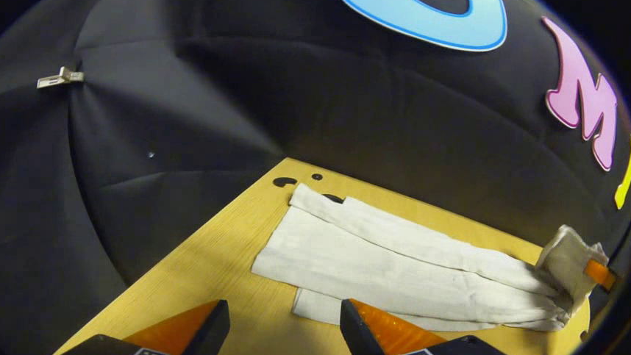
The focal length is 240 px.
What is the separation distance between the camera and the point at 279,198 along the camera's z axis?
15.70 inches

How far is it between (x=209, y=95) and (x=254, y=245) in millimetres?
358

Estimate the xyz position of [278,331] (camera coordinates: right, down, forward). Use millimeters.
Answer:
(-32, 166, 178)

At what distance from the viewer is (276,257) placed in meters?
0.270

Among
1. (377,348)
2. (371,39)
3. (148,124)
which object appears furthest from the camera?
(148,124)

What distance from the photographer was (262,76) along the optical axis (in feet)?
1.317

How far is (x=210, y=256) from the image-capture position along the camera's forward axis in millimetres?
248

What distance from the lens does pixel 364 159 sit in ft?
1.551

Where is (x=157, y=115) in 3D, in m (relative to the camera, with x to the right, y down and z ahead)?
(-0.319, -0.157, 0.394)

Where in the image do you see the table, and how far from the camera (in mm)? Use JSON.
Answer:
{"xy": [229, 283], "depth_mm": 219}

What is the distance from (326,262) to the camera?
11.12 inches

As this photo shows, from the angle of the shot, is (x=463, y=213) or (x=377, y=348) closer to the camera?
(x=377, y=348)

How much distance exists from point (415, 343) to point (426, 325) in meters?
0.192

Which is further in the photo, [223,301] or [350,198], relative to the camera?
[350,198]

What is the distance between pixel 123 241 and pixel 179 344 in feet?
1.814

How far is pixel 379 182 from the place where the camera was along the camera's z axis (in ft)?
1.643

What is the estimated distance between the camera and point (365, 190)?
48.2 cm

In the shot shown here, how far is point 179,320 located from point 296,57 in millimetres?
424

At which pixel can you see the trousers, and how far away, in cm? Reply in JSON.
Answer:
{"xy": [398, 268], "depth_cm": 29.6}
